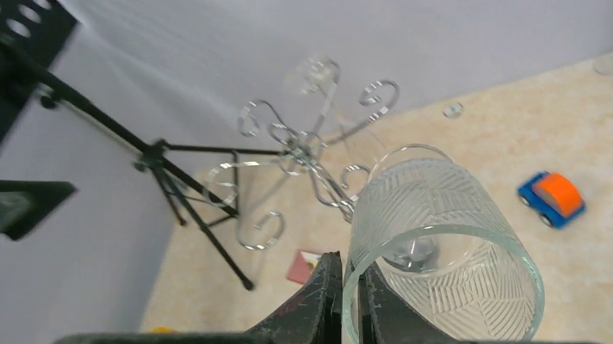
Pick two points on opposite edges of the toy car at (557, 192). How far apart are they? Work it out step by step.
Real size ≈ 6.8 cm
Opposite edges: (538, 212), (569, 181)
Apparent size = sqrt((569 - 538)^2 + (212 - 181)^2) = 44 px
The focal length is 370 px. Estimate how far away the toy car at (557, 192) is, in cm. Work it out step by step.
Distance from the camera = focal length * real size / apparent size = 370 * 6.8 / 44 = 57.2 cm
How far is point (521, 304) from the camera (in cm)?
14.0
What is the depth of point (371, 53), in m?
0.736
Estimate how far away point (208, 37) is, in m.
0.723
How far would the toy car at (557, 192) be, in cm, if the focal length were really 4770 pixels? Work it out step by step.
Distance from the camera = focal length * real size / apparent size = 4770 * 6.8 / 44 = 737.2 cm
